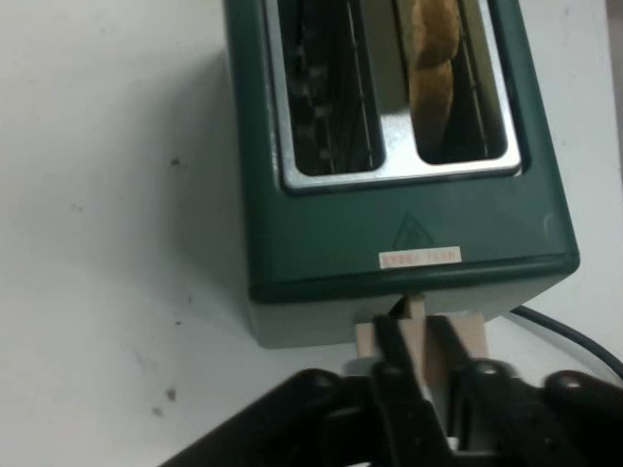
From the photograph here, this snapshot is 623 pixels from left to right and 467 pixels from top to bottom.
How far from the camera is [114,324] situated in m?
0.393

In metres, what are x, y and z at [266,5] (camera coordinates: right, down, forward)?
(-0.019, -0.097, 0.274)

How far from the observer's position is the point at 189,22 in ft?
1.496

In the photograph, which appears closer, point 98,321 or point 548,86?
point 98,321

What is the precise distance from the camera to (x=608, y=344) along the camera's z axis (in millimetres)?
400

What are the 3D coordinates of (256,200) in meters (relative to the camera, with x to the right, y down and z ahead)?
(-0.021, -0.013, 0.252)

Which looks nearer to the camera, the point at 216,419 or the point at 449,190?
the point at 449,190

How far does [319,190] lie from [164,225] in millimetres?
188

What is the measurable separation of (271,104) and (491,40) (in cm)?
9.5

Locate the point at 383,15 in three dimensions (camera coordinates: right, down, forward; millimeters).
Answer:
(31, -95, 281)

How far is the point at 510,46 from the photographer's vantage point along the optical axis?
0.881 ft

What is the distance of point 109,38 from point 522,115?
308 millimetres

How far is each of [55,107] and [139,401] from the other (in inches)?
8.06

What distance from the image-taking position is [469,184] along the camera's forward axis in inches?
10.13

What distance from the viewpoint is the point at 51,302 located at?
395 mm

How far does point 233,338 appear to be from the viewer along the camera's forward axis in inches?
15.48

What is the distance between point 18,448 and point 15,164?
178mm

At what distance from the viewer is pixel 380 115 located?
0.267m

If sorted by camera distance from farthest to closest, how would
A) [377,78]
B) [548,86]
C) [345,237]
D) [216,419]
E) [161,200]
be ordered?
[548,86] → [161,200] → [216,419] → [377,78] → [345,237]

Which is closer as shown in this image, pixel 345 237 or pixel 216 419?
pixel 345 237

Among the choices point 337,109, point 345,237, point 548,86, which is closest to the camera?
point 345,237

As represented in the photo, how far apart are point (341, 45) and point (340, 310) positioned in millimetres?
138

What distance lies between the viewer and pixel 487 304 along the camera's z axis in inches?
11.73
